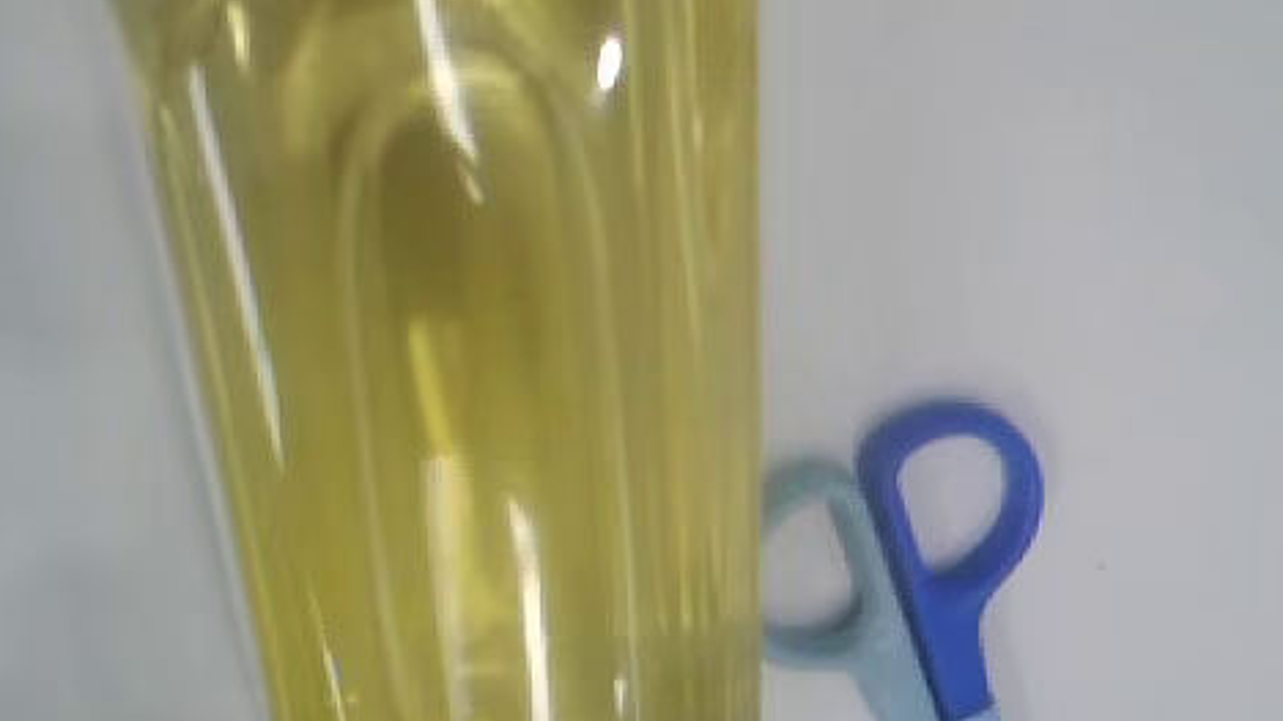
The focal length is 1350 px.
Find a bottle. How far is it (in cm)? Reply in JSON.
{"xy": [456, 138], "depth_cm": 17.0}
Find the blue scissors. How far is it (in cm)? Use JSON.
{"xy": [908, 640], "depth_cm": 21.8}
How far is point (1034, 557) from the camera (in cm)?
22.2
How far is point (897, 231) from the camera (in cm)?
19.1
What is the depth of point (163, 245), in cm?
17.4
